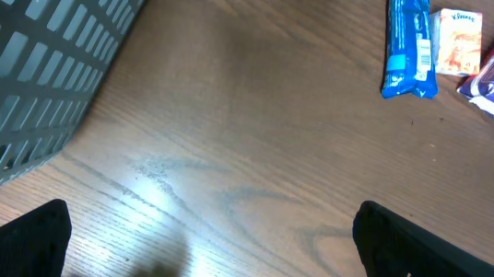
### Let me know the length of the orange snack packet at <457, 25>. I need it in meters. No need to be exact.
0.08 m.

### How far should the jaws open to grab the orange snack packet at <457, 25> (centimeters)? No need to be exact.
5 cm.

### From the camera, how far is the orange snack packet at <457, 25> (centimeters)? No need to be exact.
35 cm.

